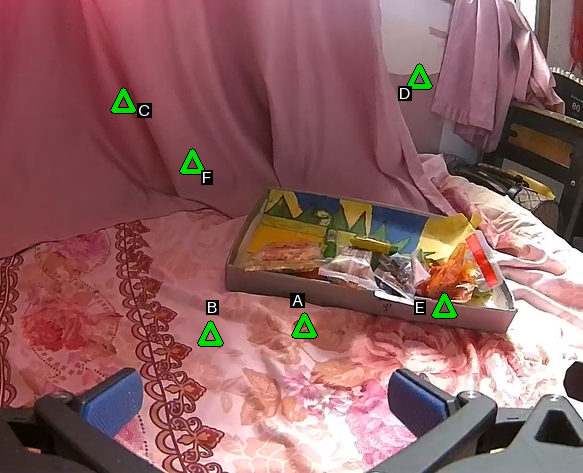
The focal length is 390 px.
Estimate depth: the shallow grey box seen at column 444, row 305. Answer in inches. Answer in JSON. {"value_in": 15.5}
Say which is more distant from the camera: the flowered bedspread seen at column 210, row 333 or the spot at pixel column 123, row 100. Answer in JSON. {"value": "spot at pixel column 123, row 100"}
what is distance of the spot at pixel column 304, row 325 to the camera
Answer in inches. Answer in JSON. {"value_in": 14.9}
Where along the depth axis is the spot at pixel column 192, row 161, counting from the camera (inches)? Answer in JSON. {"value_in": 24.7}
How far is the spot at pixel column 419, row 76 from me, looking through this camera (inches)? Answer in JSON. {"value_in": 34.7}
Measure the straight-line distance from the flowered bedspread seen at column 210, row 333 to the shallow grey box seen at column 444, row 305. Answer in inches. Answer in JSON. {"value_in": 9.8}
